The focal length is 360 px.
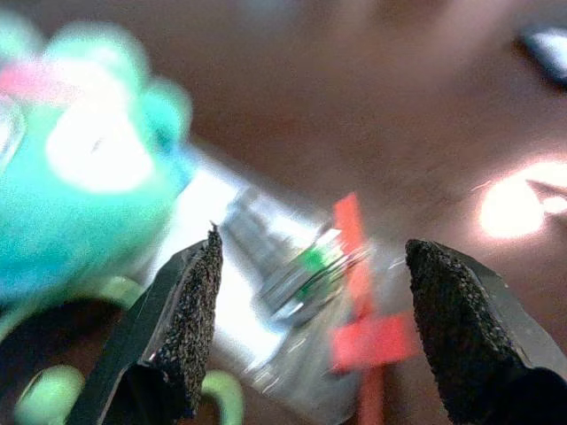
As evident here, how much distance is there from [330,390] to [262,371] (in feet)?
0.072

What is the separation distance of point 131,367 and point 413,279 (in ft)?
0.254

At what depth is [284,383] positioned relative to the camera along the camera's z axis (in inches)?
4.44

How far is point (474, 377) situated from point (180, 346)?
60 millimetres

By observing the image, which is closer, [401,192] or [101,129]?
[101,129]

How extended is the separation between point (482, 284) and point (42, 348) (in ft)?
0.402

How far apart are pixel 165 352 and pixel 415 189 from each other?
131 millimetres

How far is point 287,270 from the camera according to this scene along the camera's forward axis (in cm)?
13.2

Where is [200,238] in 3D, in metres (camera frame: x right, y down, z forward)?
(-0.031, 0.011, 0.134)

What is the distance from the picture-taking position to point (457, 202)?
0.164m

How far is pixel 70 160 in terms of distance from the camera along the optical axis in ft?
0.316

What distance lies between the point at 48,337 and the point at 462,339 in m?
0.116

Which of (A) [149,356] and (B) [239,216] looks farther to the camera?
(B) [239,216]

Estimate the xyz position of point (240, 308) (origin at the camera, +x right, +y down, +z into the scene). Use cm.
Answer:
(-1.5, 3.5, 12.4)

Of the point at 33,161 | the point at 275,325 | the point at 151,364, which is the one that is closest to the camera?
the point at 151,364

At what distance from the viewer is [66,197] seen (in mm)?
93

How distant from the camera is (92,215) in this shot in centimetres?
9.5

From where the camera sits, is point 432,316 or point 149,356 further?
point 432,316

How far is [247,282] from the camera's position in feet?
0.423

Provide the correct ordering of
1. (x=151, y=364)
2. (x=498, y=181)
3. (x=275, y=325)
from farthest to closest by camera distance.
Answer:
1. (x=498, y=181)
2. (x=275, y=325)
3. (x=151, y=364)

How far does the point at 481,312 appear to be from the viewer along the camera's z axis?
0.073 meters

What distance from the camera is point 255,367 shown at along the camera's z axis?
4.53 inches

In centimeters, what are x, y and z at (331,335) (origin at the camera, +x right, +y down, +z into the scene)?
(1.6, 4.3, 12.2)
